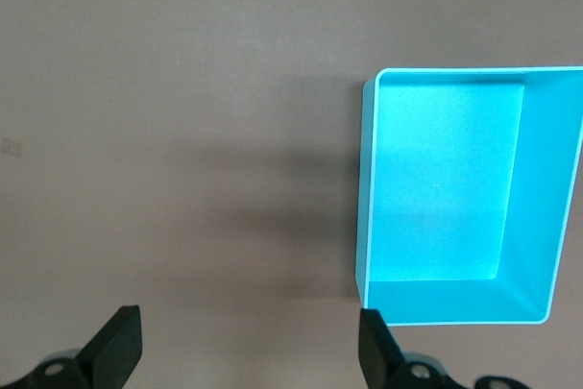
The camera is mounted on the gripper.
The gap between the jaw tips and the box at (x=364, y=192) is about 348 mm.
